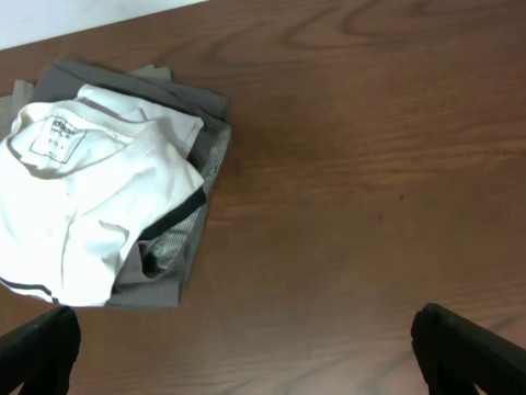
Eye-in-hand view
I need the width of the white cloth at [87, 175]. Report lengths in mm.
225
